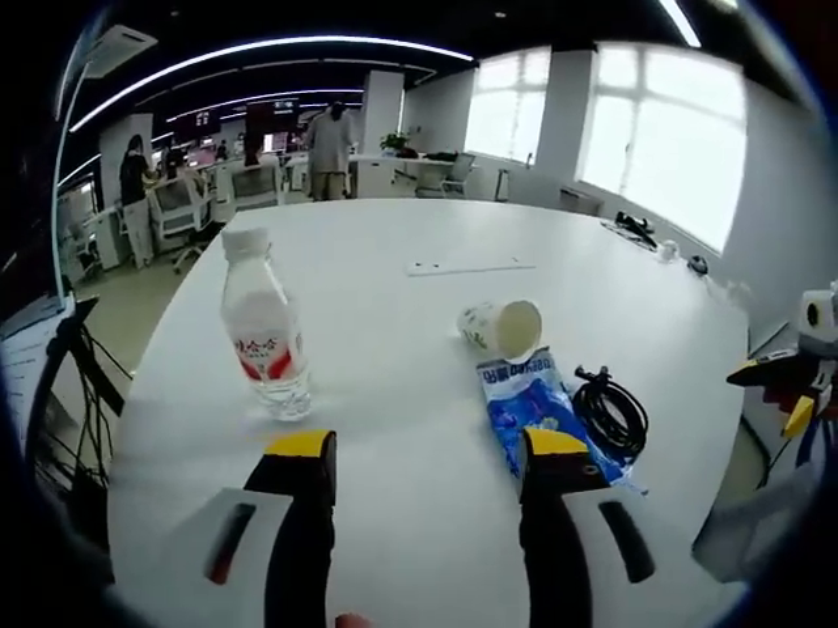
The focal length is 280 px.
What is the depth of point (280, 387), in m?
0.188
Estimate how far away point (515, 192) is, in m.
1.612
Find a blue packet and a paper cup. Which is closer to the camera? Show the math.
Blue packet: pixel (525, 393), depth ≈ 24.1 cm
Paper cup: pixel (504, 330), depth ≈ 26.8 cm
Comparison: 24.1 < 26.8
Answer: blue packet
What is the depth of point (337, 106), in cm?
194.3
